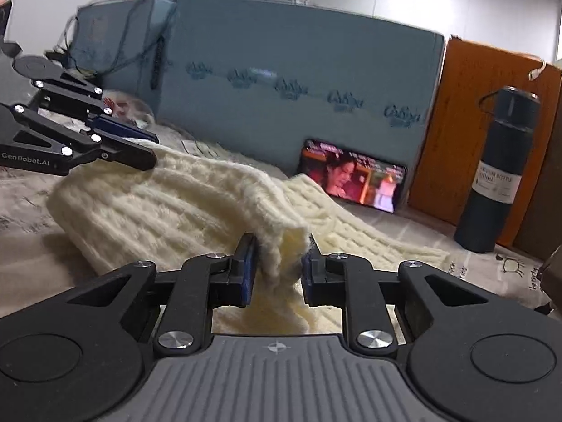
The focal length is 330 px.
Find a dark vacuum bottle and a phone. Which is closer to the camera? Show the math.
Dark vacuum bottle: pixel (496, 171), depth ≈ 37.0 cm
Phone: pixel (352, 180), depth ≈ 49.1 cm
Comparison: 37.0 < 49.1
Closer to the camera: dark vacuum bottle
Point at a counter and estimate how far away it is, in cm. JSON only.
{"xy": [14, 221], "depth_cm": 22.9}
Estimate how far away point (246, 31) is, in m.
0.53
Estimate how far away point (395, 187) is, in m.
0.47
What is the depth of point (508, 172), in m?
0.36
